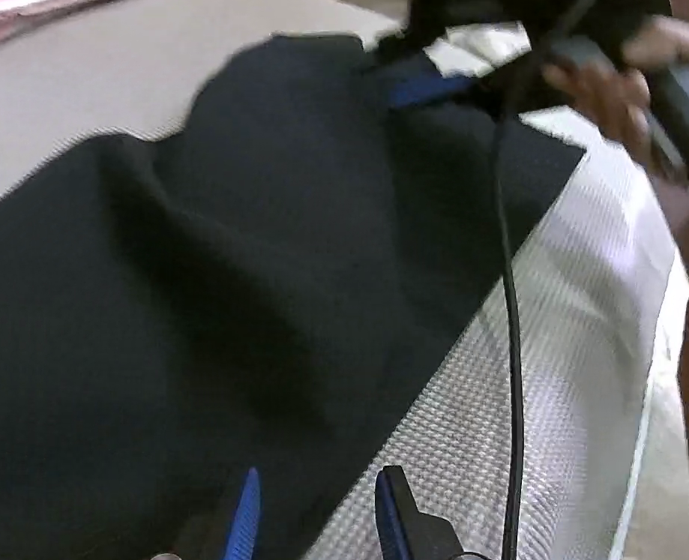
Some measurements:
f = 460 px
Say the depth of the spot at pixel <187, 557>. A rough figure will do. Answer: 7cm
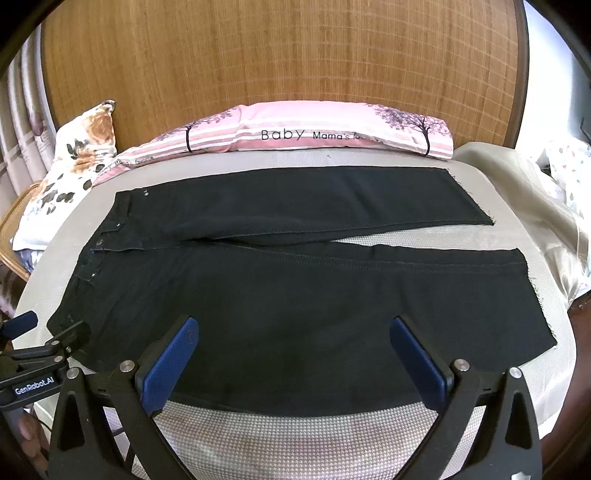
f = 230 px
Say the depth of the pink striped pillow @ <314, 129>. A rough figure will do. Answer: 44cm
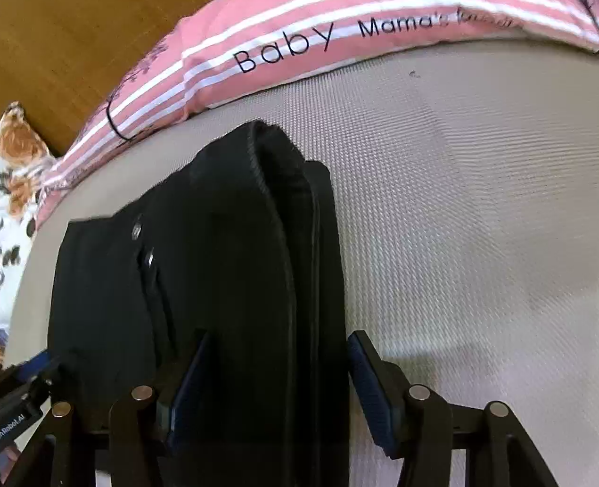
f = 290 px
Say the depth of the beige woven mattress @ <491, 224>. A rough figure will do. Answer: 13cm
